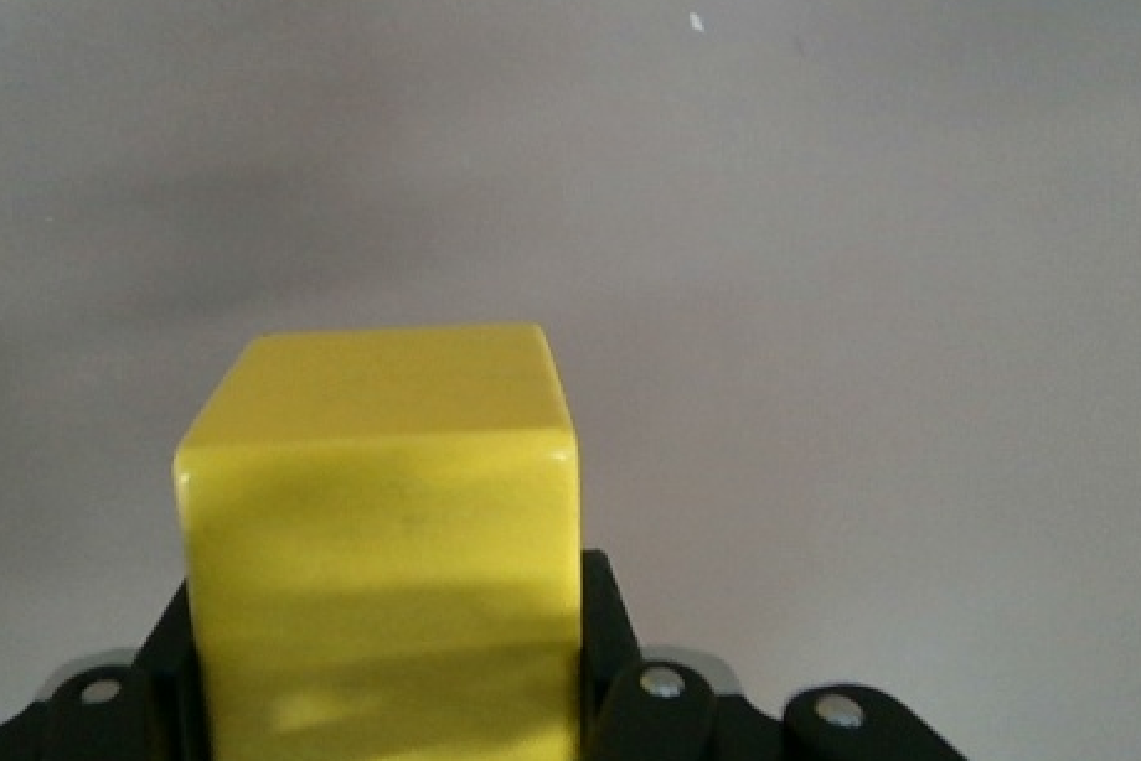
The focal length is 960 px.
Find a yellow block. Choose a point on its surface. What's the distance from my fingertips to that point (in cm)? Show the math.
Where the fingertips would meet: at (404, 593), depth ≈ 16.4 cm
Yellow block: at (375, 482), depth ≈ 11.4 cm
Forward = object depth - fingertip depth = 11.4 - 16.4 = -5.0 cm
Right of the fingertips ≈ 0.0 cm
Down from the fingertips ≈ -3.2 cm
Straight-line distance = √(forward² + right² + down²) = √((-5.0)² + 0.0² + (-3.2)²) = 5.9 cm
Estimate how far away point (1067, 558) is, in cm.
44.5
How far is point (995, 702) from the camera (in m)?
0.482
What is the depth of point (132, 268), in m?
0.395
